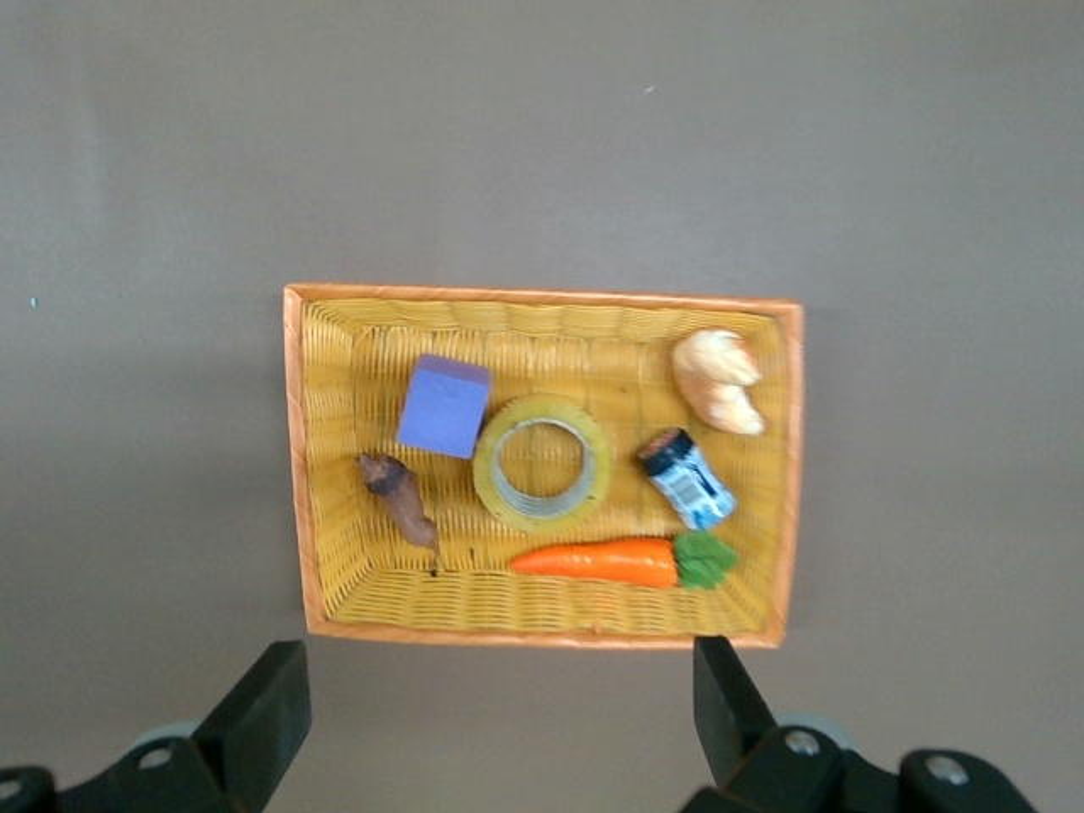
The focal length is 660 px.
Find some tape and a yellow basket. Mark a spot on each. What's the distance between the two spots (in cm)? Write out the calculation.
Tape: pixel (539, 515), depth ≈ 54.0 cm
Yellow basket: pixel (588, 348), depth ≈ 55.8 cm
Difference in the image plane ≈ 14.6 cm
Depth difference = 55.8 − 54.0 = 1.8 cm
Total distance = √(difference in the image plane² + depth difference²) = √(14.6² + 1.8²) = 14.7 cm
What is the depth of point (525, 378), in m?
0.56
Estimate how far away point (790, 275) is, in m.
0.56
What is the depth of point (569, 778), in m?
0.62
